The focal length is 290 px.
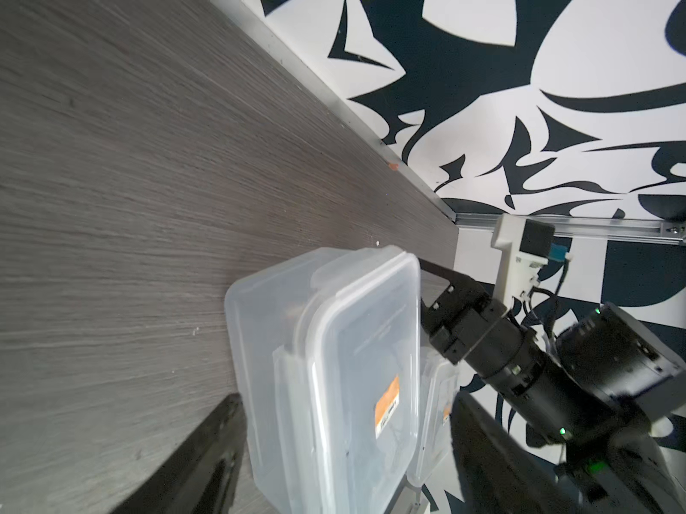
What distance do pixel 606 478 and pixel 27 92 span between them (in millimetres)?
412

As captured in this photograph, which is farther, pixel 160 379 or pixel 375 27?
pixel 375 27

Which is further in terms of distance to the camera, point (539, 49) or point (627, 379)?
point (539, 49)

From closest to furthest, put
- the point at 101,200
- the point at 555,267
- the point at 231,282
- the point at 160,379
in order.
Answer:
the point at 101,200, the point at 160,379, the point at 231,282, the point at 555,267

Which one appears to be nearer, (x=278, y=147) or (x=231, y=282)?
(x=231, y=282)

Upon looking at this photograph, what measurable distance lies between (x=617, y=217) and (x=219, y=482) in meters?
0.803

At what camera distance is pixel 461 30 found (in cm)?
23.8

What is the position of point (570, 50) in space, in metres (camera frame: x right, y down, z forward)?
(0.194, -0.166, 0.241)

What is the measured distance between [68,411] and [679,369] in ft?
1.248

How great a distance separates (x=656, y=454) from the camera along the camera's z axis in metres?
0.224

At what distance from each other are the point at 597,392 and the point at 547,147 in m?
0.310

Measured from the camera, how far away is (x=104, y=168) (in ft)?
0.532

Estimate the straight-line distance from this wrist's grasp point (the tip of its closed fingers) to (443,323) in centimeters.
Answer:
19.3

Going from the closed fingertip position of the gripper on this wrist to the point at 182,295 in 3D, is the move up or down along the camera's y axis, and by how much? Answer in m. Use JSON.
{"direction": "up", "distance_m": 0.022}

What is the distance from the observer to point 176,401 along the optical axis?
21.1cm

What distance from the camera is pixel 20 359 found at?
14.5cm

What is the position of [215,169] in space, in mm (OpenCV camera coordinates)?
(-96, -62, 214)

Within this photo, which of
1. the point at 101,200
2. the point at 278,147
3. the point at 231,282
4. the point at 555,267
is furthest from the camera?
the point at 555,267

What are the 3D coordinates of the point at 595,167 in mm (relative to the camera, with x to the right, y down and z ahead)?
(375, -125, 423)

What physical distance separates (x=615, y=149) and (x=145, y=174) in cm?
52.2

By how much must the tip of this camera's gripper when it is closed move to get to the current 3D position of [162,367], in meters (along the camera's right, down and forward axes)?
(-0.124, 0.024, 0.104)

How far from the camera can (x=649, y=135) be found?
33.2cm

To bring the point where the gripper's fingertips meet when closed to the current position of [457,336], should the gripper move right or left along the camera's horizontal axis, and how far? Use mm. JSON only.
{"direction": "right", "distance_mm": 95}

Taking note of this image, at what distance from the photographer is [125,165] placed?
17.0 centimetres

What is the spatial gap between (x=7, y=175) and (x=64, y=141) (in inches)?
1.10

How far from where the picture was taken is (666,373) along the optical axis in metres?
0.198

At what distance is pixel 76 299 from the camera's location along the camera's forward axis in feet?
0.522
